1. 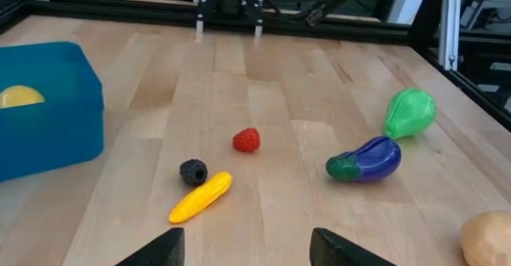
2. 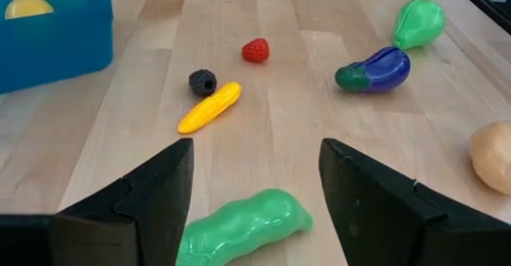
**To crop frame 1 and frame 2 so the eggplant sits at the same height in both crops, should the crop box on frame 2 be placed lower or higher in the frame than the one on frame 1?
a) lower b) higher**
b) higher

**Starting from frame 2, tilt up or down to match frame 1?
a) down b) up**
b) up

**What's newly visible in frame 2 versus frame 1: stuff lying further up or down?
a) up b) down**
b) down

